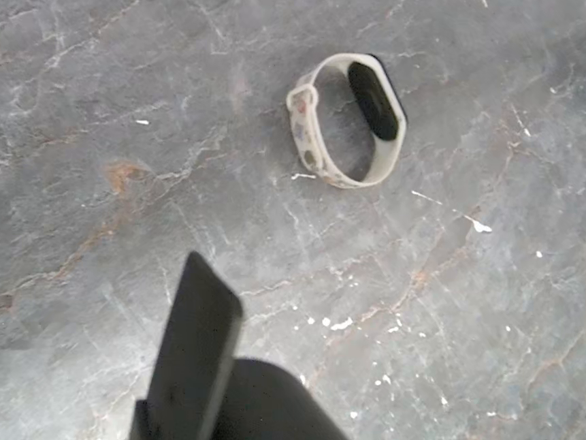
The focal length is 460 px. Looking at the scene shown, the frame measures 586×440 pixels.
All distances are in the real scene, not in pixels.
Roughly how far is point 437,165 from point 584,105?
0.175 meters

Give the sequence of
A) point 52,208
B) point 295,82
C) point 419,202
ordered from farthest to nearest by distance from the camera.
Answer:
1. point 419,202
2. point 295,82
3. point 52,208

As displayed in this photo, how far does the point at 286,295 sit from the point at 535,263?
19.8 centimetres

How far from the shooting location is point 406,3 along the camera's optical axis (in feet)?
1.046

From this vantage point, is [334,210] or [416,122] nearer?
[334,210]

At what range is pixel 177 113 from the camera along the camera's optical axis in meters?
0.210

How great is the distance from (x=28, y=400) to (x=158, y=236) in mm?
82

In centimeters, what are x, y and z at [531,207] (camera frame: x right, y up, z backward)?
(14.8, 0.9, -36.8)

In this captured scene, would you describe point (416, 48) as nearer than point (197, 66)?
No

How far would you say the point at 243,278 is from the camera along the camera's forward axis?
8.78 inches

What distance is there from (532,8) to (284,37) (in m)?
0.233

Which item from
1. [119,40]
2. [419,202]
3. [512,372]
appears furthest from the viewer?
[512,372]

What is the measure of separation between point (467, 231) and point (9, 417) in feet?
0.904

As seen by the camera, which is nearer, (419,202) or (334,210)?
(334,210)

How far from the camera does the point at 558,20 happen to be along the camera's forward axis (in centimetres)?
42.1

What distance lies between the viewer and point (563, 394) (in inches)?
14.26

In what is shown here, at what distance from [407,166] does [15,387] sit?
9.40 inches

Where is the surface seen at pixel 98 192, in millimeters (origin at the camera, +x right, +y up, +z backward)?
(-82, 11, -182)

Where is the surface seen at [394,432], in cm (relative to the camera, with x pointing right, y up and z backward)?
(4.7, -10.3, -27.0)

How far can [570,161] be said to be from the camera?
404mm

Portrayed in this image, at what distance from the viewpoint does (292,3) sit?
0.859ft

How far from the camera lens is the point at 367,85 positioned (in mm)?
269

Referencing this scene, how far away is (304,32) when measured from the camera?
0.265 m
